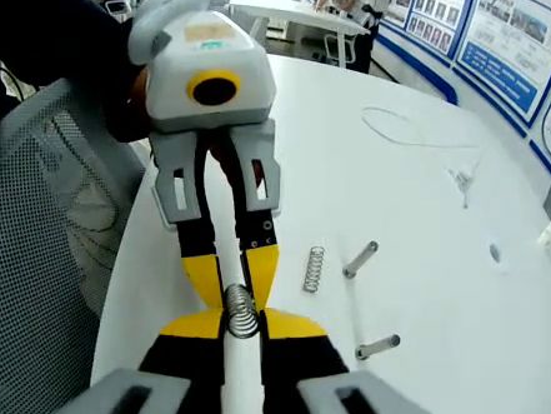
depth of the pin located at <360, 260>
Reply in plain English.
In this image, the depth of the pin located at <360, 260> is roughly 26.0 centimetres.
Next, the distance between pixel <412, 185> and pixel <394, 165>. Reply in plain English.
The distance from pixel <412, 185> to pixel <394, 165> is 5.2 centimetres.
the camera and pixel <181, 179> more than 10 centimetres apart? (Y/N)
Y
